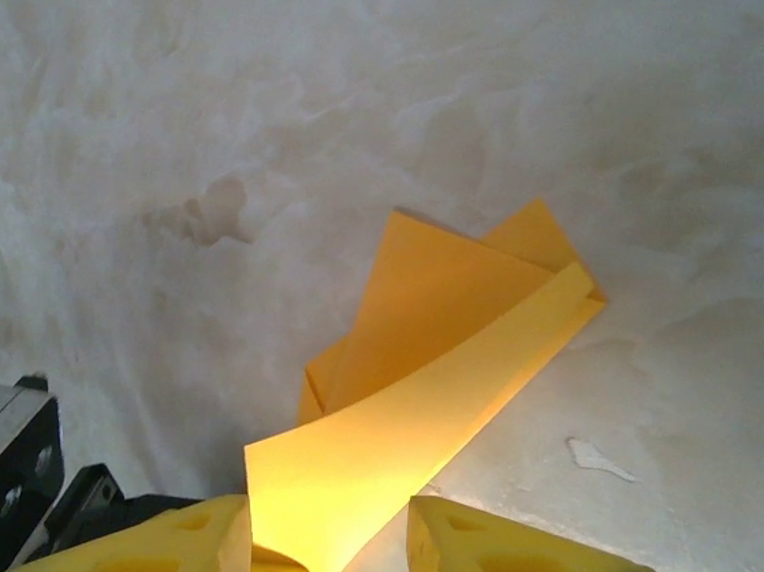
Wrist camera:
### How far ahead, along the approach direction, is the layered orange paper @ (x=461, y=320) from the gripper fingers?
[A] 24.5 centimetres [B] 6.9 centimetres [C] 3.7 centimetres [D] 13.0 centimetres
[B]

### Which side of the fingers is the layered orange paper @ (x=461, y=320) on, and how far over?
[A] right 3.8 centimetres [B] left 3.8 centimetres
[A]

